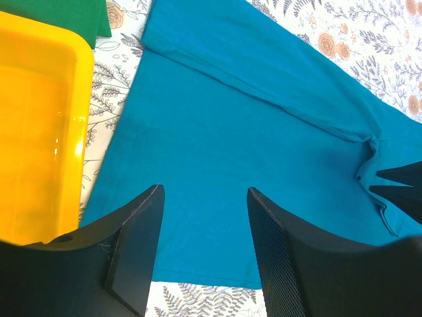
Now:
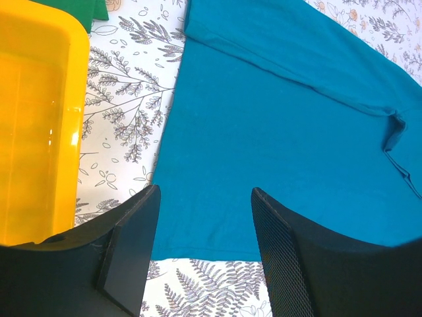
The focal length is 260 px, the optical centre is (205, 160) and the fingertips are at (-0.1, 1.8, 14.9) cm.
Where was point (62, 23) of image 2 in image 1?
[69, 41]
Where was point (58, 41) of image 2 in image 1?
[65, 58]
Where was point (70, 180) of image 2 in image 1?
[74, 185]
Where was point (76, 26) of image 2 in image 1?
[82, 44]
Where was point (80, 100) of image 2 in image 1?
[85, 110]
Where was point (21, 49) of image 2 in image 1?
[31, 64]
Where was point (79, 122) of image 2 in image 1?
[83, 131]
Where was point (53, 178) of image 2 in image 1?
[59, 183]
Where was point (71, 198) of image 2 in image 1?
[75, 202]
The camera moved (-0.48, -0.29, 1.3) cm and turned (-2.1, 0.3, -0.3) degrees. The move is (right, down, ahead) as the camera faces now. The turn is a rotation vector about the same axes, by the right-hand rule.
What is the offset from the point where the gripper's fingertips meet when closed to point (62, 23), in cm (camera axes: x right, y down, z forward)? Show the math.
Match in image 1: (69, 41)
Lens distortion: small
Corrected for the turn = (69, 41) rotated by (2.1, -0.3, 0.3) degrees = (65, 28)
Parallax in y = 28 - 23 = 5 px, too small to triangulate
Estimated depth ≈ 15.9 cm
Right of the camera ≈ -8.9 cm
Down from the camera ≈ -8.5 cm
Offset = (right, down, depth) - fingertips = (-8.9, -8.5, 15.9) - (-0.1, 1.8, 14.9) = (-8.8, -10.3, 1.0) cm
Between the fingers? no
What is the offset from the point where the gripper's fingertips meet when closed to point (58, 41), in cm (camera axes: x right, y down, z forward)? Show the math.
Match in image 1: (65, 58)
Lens distortion: small
Corrected for the turn = (65, 58) rotated by (2.1, -0.3, 0.3) degrees = (62, 46)
Parallax in y = 46 - 41 = 5 px, too small to triangulate
Estimated depth ≈ 17.1 cm
Right of the camera ≈ -9.9 cm
Down from the camera ≈ -7.9 cm
Offset = (right, down, depth) - fingertips = (-9.9, -7.9, 17.1) - (-0.1, 1.8, 14.9) = (-9.8, -9.7, 2.2) cm
Between the fingers? no
